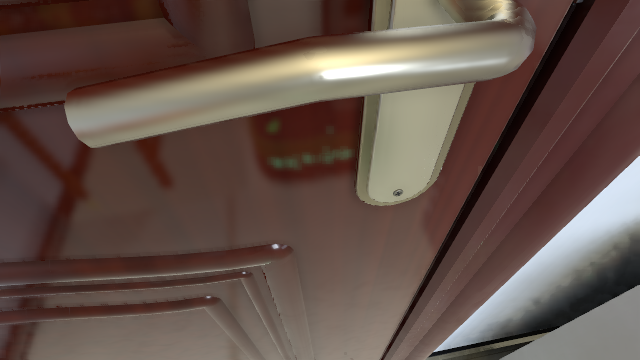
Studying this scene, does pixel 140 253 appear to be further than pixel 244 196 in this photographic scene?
Yes

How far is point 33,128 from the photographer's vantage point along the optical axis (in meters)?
0.150

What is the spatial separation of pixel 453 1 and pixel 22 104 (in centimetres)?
16.8

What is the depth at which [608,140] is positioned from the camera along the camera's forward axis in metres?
0.208

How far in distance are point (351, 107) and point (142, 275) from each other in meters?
0.202

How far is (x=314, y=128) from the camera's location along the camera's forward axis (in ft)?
0.590

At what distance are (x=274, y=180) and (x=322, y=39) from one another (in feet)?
0.438

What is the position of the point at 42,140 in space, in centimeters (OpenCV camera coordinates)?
(-12.6, -1.8, 15.6)

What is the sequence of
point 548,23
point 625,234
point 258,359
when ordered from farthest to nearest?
1. point 258,359
2. point 625,234
3. point 548,23

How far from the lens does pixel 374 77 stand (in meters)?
0.084

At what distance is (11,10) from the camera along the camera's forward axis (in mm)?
114

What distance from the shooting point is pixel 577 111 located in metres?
0.189

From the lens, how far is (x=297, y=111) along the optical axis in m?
0.169

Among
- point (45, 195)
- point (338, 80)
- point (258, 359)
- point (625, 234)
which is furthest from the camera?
point (258, 359)

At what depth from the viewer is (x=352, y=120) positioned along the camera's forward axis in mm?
180

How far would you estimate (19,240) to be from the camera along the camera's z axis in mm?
208

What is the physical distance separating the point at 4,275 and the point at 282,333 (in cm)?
31.7

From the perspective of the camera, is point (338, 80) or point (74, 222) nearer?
point (338, 80)

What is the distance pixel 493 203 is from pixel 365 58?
0.221m

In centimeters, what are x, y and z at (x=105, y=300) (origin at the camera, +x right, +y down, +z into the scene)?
(-18.3, 10.3, 29.1)

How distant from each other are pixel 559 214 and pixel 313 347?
42.3 centimetres

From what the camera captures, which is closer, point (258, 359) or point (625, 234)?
point (625, 234)

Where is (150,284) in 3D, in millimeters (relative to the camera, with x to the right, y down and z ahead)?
(-139, 86, 280)
